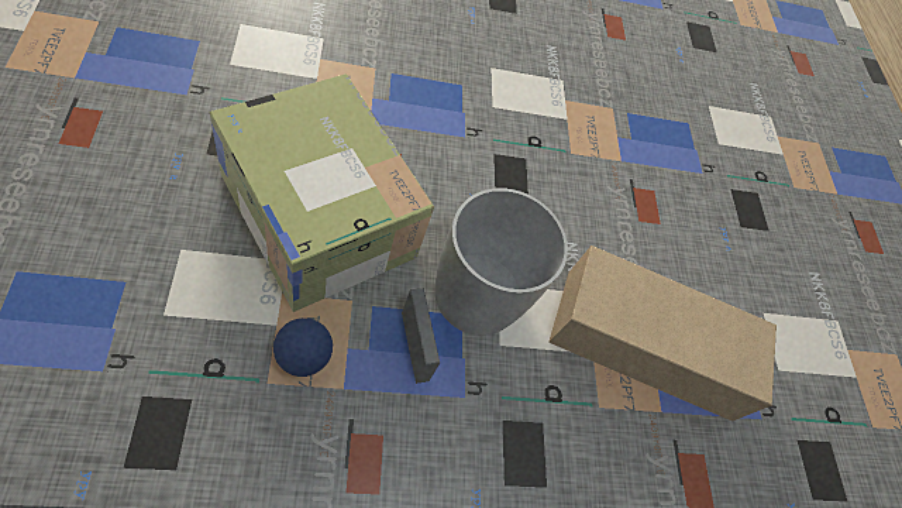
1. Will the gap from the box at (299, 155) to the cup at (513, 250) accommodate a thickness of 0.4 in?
yes
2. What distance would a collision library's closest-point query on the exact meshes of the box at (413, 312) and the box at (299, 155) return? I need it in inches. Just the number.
1.5
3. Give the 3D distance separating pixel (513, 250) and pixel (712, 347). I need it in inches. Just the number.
7.0
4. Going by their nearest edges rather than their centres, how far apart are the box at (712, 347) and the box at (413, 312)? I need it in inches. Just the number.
4.3
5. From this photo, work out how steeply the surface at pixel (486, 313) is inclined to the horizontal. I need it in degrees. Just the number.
87
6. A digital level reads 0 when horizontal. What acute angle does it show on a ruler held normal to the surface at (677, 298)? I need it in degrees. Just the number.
90
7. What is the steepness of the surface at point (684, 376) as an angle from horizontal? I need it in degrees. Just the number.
89
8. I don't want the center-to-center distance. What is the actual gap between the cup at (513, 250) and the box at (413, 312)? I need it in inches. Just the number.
0.6
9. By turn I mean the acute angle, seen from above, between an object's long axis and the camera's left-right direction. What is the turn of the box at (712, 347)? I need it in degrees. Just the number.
20
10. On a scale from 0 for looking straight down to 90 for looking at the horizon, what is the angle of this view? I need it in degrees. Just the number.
32
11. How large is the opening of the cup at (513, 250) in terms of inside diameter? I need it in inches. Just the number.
3.2
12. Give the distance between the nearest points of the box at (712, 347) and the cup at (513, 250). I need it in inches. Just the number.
1.1
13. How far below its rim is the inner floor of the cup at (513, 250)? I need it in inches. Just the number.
3.6
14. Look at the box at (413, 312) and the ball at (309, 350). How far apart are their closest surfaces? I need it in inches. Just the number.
2.4
